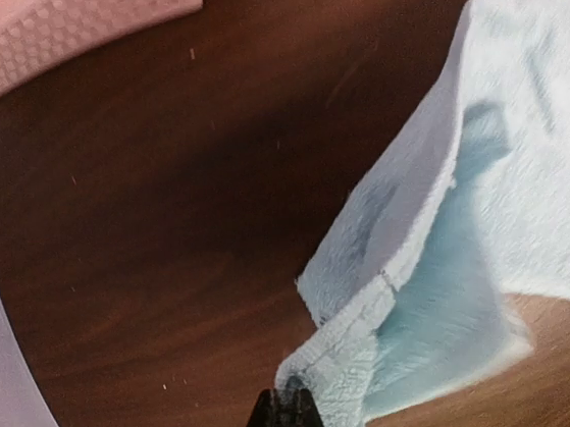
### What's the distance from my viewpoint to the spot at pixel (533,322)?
Roughly 18.4 cm.

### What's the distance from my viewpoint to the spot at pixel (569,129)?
Roughly 16.8 cm.

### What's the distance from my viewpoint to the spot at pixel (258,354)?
Roughly 21.2 cm.

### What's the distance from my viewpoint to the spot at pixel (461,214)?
Roughly 18.1 cm.

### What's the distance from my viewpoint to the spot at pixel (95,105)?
Roughly 22.8 cm.

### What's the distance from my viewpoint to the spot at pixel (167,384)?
Roughly 22.3 cm.

